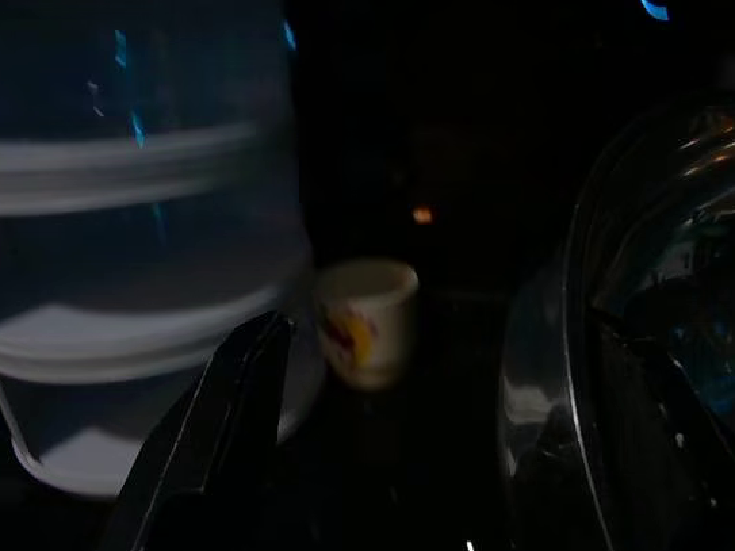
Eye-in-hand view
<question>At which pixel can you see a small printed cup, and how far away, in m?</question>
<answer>(366, 320), 0.41 m</answer>
